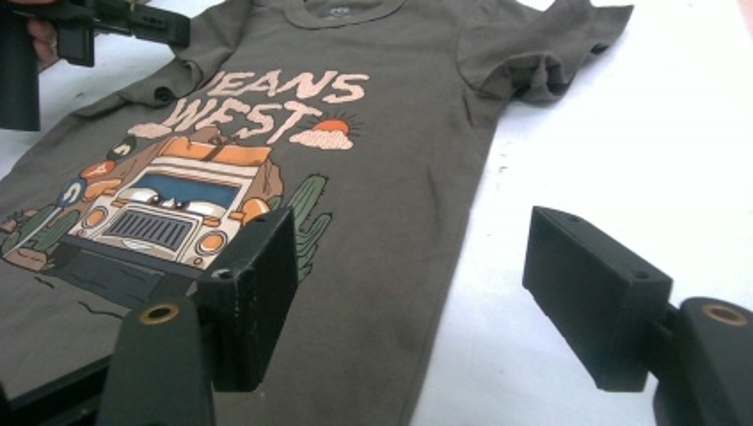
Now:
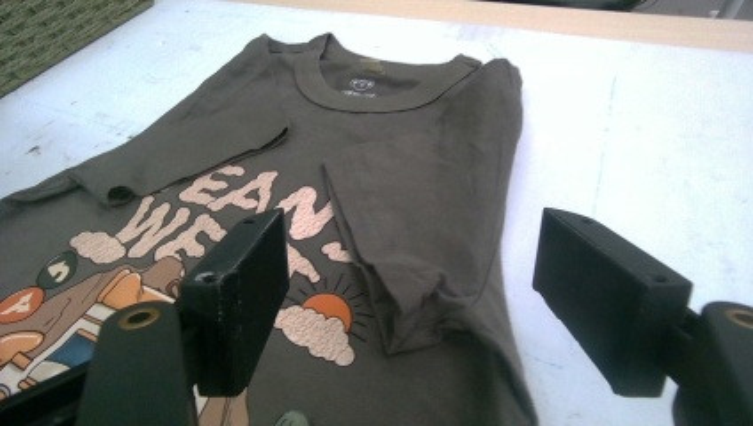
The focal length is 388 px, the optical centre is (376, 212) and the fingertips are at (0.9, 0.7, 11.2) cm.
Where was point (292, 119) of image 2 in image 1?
[286, 40]
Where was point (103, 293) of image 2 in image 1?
[161, 151]
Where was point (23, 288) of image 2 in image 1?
[98, 162]
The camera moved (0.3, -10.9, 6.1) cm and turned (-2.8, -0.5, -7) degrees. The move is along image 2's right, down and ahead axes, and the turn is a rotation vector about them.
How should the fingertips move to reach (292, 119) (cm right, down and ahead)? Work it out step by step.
In image 1: (286, 40)
Lens distortion: small
With the camera's turn undone = (286, 40) rotated by (2.8, 0.5, 7) degrees = (311, 7)
Parallax in y = 7 - 119 = -112 px
Pixels from centre = 7 - 212 = -205 px
Depth = (focal length * move down - pixels from centre * move ahead) / parallax = (388 * (-10.9) - (-205) * 6.1) / (-112) = (-4229.2 - (-1250.5)) / (-112) = -2978.7 / (-112) = 26.6 cm
Right of the camera = (x - centre x) * depth / focal length = (292 - 376) * 26.6 / 388 = -5.8 cm
Down from the camera = (y - centre y) * depth / focal length = (119 - 212) * 26.6 / 388 = -6.4 cm
From the fingertips = (right, down, depth) - fingertips = (-5.8, -6.4, 26.6) - (0.9, 0.7, 11.2) = (-6.7, -7.1, 15.4) cm
Between the fingers? no
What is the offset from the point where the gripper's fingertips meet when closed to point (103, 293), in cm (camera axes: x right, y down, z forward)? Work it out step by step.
In image 1: (161, 151)
Lens distortion: small
With the camera's turn undone = (161, 151) rotated by (2.8, 0.5, 7) degrees = (173, 106)
Parallax in y = 106 - 293 = -187 px
Pixels from centre = 106 - 212 = -106 px
Depth = (focal length * move down - pixels from centre * move ahead) / parallax = (388 * (-10.9) - (-106) * 6.1) / (-187) = (-4229.2 - (-646.6)) / (-187) = -3582.6 / (-187) = 19.2 cm
Right of the camera: about -13.7 cm
Down from the camera: about 4.1 cm
From the fingertips = (right, down, depth) - fingertips = (-13.7, 4.1, 19.2) - (0.9, 0.7, 11.2) = (-14.6, 3.4, 8.0) cm
Between the fingers? no
